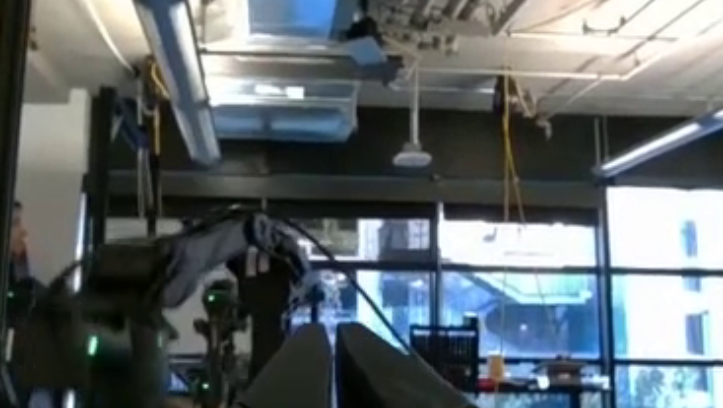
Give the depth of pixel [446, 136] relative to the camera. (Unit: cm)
approx. 496.9 cm
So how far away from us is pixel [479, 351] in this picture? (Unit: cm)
approx. 442.1 cm
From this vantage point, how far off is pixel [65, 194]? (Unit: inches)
approx. 146.2 in
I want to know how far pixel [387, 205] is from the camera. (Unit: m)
approx. 4.768 m
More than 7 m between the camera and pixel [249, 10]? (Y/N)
N
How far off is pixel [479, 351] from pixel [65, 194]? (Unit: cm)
approx. 289.0 cm
